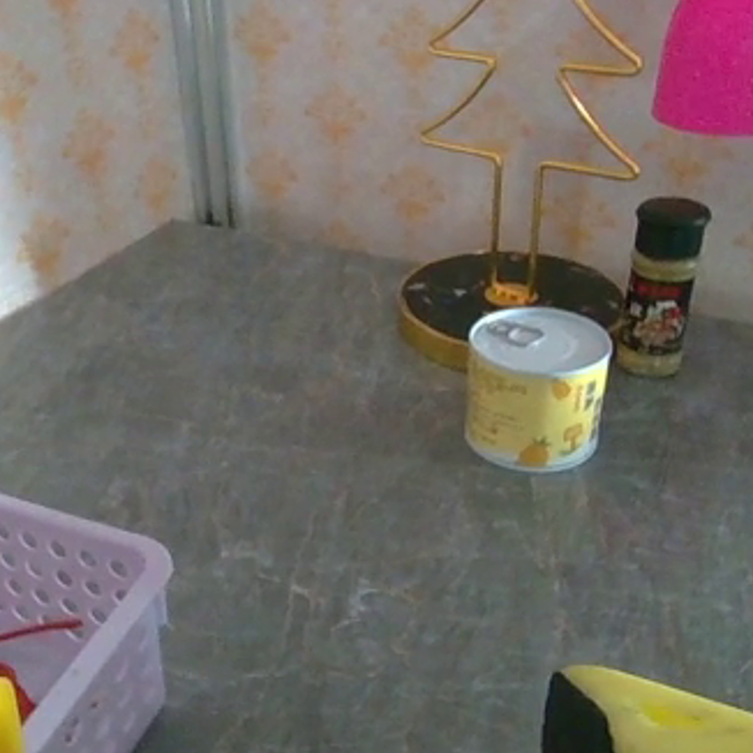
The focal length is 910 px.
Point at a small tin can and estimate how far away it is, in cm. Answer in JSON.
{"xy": [539, 359], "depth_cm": 47.6}
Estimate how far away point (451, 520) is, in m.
0.466
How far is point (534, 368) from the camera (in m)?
0.469
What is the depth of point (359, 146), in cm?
78.1
